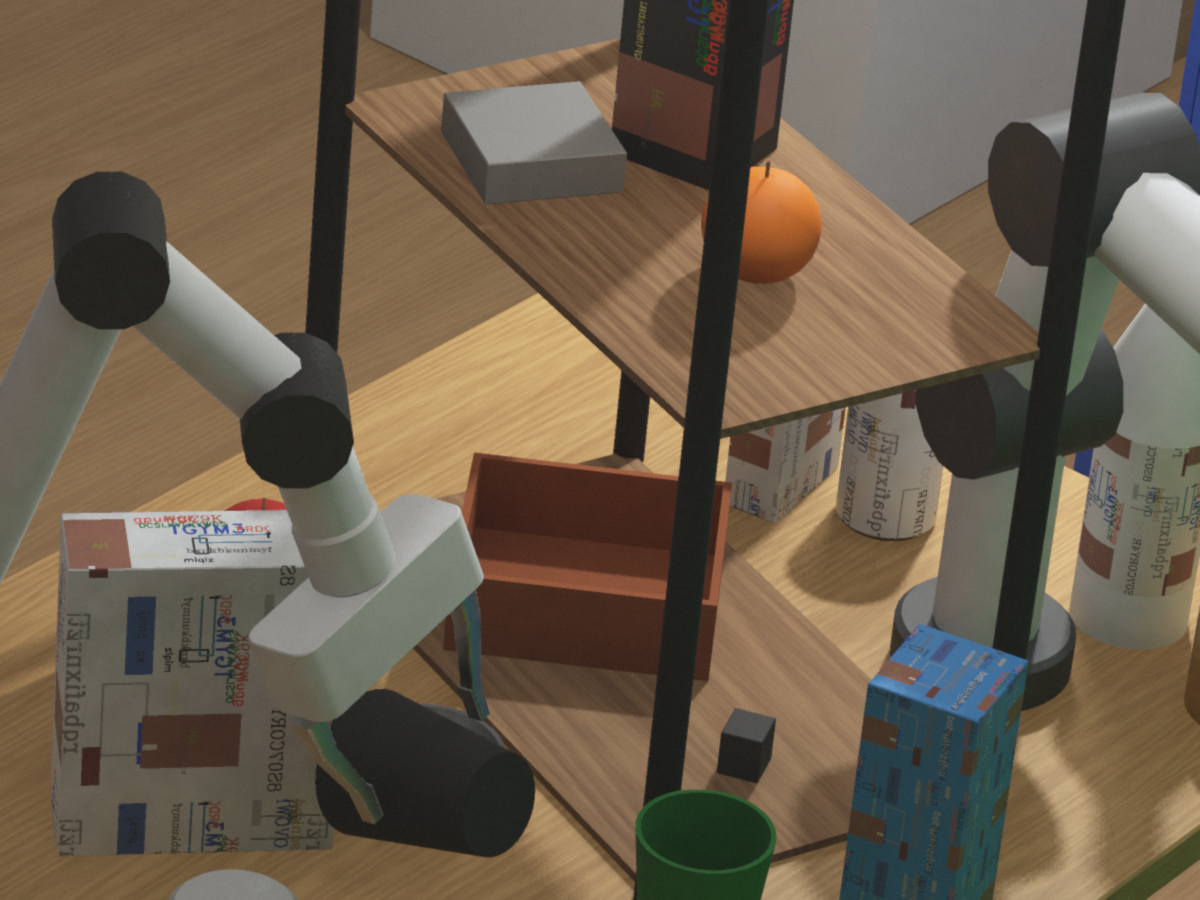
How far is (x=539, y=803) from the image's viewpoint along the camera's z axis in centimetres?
320.7

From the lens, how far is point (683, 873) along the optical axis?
2.982 metres

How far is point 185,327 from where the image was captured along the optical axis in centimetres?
280.9

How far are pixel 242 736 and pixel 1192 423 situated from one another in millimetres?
636

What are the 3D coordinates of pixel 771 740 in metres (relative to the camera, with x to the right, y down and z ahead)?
(0.103, 0.175, 3.241)

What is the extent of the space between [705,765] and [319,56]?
213.2 centimetres

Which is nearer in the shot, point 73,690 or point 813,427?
point 73,690

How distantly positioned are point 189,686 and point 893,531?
0.590 metres

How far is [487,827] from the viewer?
9.766ft

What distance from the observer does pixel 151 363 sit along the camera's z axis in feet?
15.604

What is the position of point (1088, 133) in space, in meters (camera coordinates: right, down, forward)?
(0.271, -0.176, 2.995)

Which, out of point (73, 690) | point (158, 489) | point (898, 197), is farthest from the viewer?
point (898, 197)

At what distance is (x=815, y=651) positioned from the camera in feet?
11.014

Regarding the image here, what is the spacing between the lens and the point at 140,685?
10.060 feet

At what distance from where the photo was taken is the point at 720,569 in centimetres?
332.4

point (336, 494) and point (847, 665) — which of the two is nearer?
point (336, 494)

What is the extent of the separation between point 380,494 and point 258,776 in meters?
0.404

